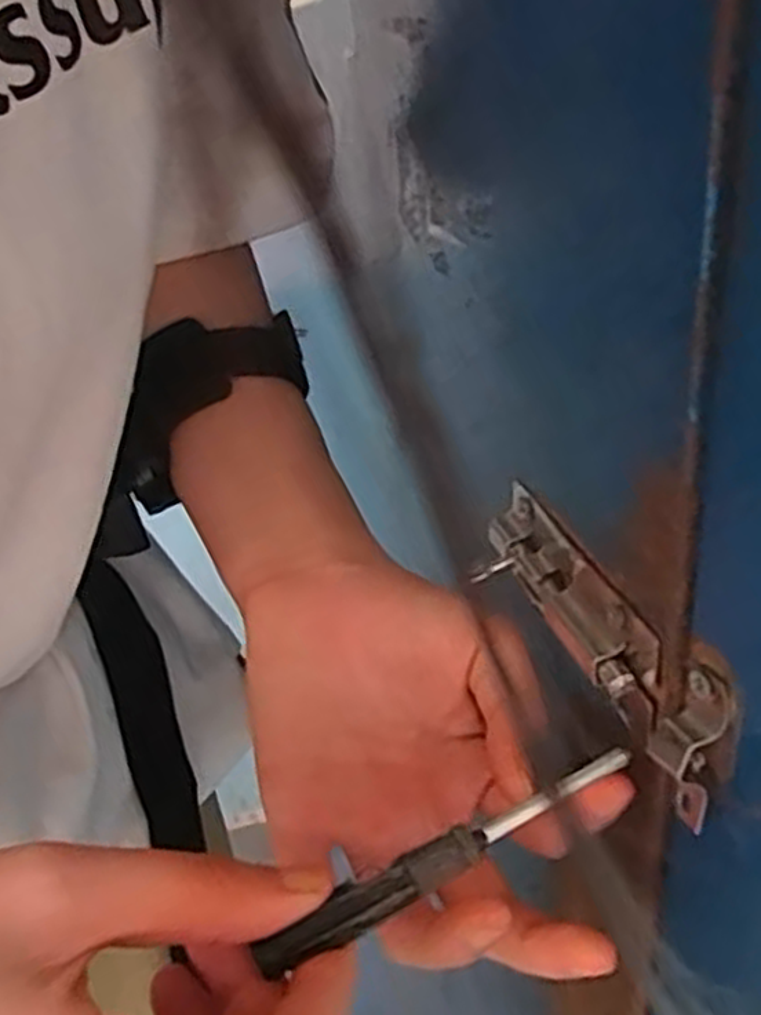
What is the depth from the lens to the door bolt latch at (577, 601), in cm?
26.8
